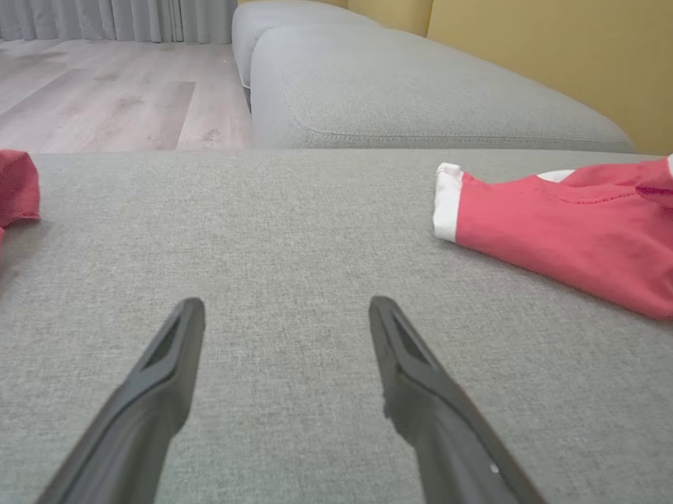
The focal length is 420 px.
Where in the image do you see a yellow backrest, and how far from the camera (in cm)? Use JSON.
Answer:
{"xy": [592, 29], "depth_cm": 85.2}

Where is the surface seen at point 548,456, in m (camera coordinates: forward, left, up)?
(0.150, -0.074, -0.072)

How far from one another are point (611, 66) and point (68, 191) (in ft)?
2.980

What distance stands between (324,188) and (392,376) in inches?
9.00

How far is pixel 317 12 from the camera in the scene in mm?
1792

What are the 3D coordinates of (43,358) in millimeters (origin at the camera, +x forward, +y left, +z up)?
(153, 118, -43)

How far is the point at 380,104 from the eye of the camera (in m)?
0.635

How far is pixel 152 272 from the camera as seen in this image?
20.3cm

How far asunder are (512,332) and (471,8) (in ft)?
4.440

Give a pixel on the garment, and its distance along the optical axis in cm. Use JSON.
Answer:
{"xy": [634, 233], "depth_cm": 22.1}

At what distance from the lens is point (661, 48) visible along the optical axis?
28.32 inches

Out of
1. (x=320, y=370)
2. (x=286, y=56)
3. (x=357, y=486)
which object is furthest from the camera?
(x=286, y=56)

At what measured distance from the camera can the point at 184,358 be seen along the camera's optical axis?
83mm

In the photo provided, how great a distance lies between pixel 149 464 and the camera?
0.066 metres

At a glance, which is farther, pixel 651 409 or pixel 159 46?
pixel 159 46

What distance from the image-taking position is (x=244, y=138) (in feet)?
4.920

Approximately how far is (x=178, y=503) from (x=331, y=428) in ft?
0.185

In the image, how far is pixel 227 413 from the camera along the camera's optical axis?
14.5 cm

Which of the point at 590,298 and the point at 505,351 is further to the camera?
the point at 590,298
